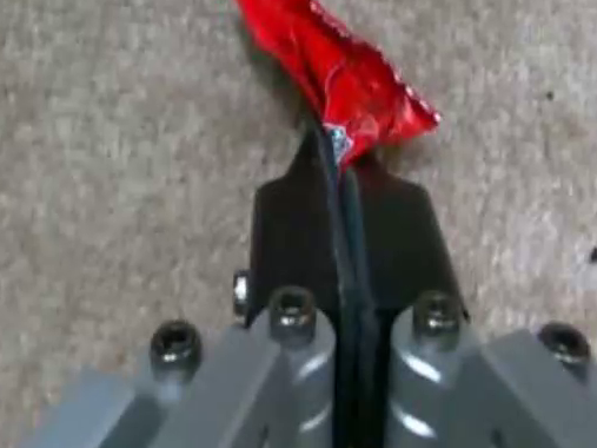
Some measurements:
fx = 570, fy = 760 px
Find the red wrapper and give the pixel. (326, 59)
How far does the point at (320, 61) lie from the point of view of this shot? A rough figure will do. Don't use digits. Five inches.
